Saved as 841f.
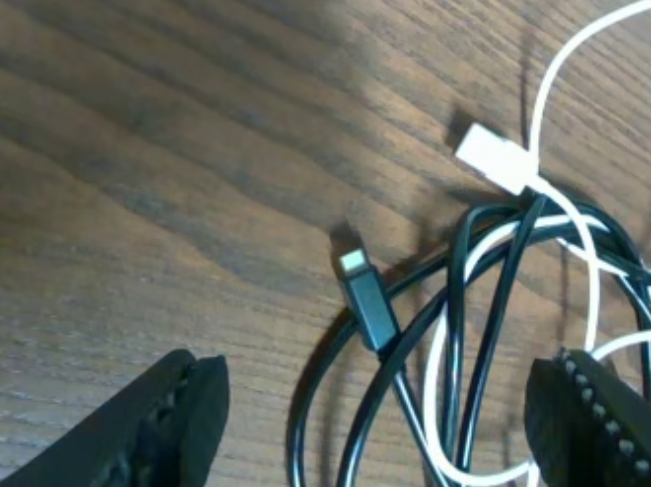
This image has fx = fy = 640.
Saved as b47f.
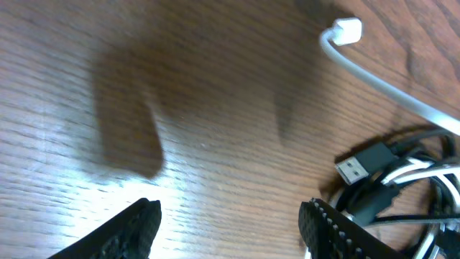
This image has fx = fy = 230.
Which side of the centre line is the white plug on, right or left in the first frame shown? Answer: right
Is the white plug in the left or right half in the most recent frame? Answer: right
